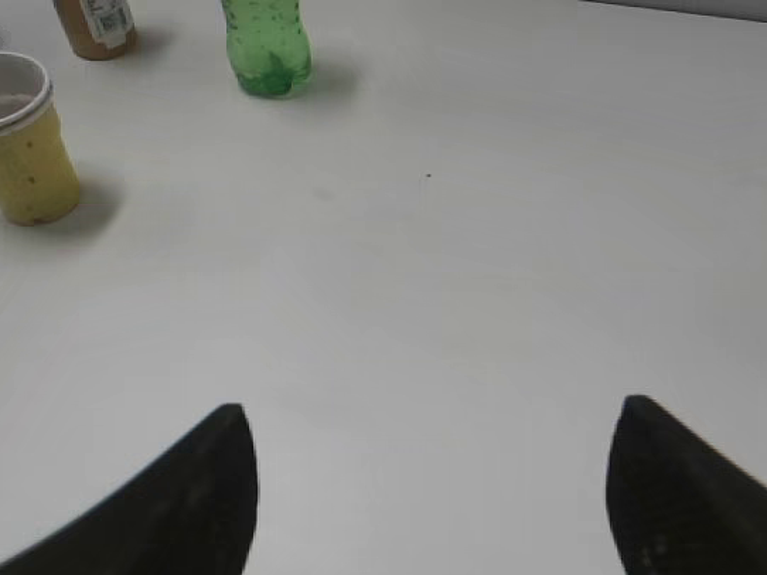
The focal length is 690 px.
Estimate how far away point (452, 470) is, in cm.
34.9
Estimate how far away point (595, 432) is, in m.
0.36
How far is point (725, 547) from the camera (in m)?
0.08
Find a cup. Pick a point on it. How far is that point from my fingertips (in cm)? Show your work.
Where the fingertips would meet: at (437, 459), depth ≈ 12.1 cm
Cup: at (34, 187), depth ≈ 41.7 cm
Forward = object depth - fingertip depth = 41.7 - 12.1 = 29.6 cm
Right of the fingertips ≈ -24.3 cm
Down from the fingertips ≈ -10.1 cm
Straight-line distance = √(forward² + right² + down²) = √(29.6² + (-24.3)² + (-10.1)²) = 39.6 cm
